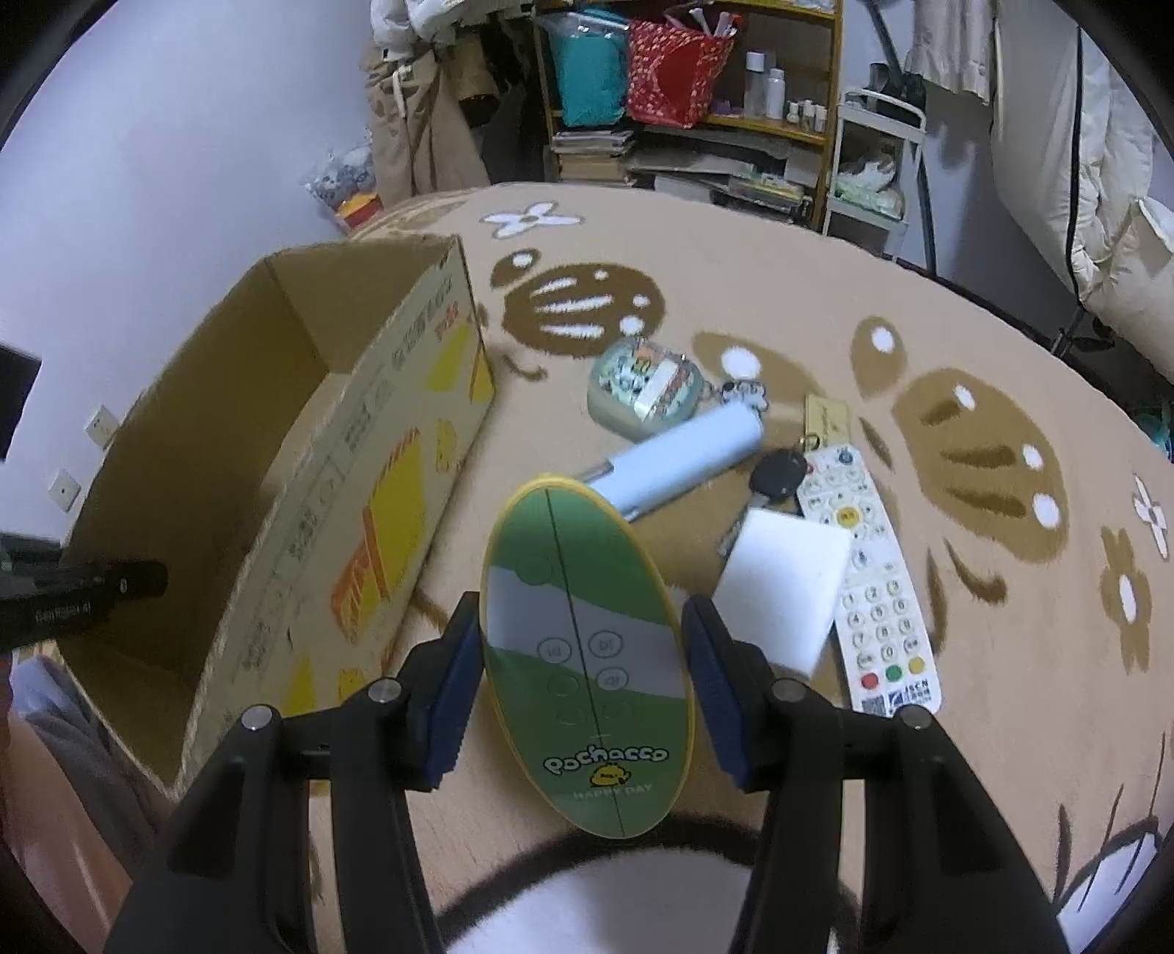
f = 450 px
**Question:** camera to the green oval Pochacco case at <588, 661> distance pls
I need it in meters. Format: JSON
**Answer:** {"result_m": 0.105}

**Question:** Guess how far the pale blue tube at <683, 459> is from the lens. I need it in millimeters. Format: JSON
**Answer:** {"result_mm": 207}

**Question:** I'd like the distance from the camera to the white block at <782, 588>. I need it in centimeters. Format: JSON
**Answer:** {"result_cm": 16.3}

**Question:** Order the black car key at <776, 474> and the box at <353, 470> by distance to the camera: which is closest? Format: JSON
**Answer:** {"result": "box"}

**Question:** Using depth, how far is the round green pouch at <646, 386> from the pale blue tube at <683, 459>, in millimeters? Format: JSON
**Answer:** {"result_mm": 46}

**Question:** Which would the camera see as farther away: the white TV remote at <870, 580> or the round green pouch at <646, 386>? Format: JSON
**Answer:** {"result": "round green pouch"}

